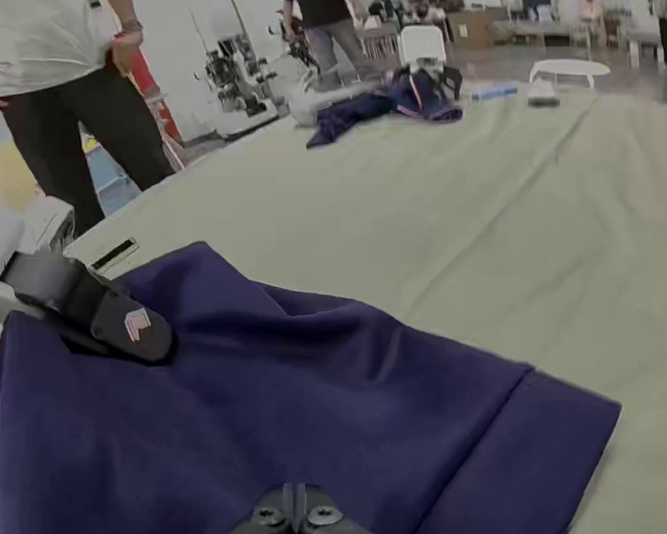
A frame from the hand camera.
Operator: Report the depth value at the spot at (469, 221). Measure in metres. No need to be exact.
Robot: 0.35
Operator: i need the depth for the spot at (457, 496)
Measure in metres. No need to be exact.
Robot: 0.12
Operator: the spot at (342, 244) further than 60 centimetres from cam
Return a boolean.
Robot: false
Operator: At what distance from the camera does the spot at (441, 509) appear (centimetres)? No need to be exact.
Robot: 12
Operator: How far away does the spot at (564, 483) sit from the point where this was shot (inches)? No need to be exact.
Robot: 5
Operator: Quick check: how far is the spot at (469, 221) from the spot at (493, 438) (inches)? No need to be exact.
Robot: 10
